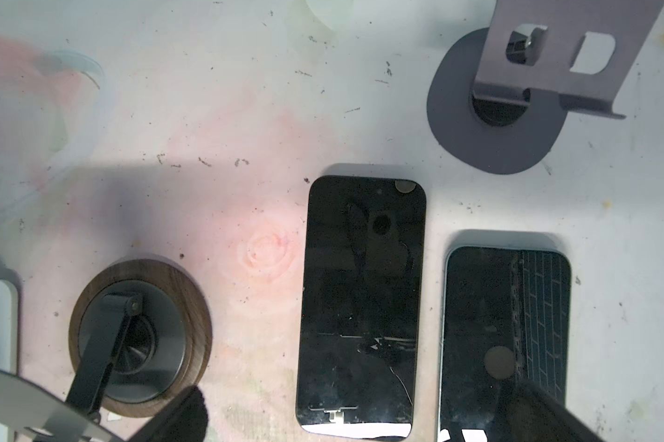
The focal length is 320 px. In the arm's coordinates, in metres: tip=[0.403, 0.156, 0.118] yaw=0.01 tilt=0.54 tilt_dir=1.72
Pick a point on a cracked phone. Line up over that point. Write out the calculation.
Cracked phone: at (366, 213)
Spot straight below the gripper: (365, 318)
Offset right in the image ≈ 0.001 m
Offset up in the image ≈ 0.060 m
Image right, in the arm's axes = (cos(yaw), sin(yaw)) = (cos(0.01), sin(0.01)) = (1.000, 0.010)
Image up, in the arm's axes = (-sin(yaw), cos(yaw)) = (-0.010, 1.000)
Move = offset right × image right + offset up × image up = 0.001 × (1.000, 0.010) + 0.060 × (-0.010, 1.000) = (0.000, 0.060) m
New position = tip + move = (0.403, 0.156) + (0.000, 0.060) = (0.403, 0.216) m
Distance to move = √(0.000² + 0.060²) = 0.060 m
Lined up to begin with (within 0.02 m)? 0.060 ≥ 0.02, so no
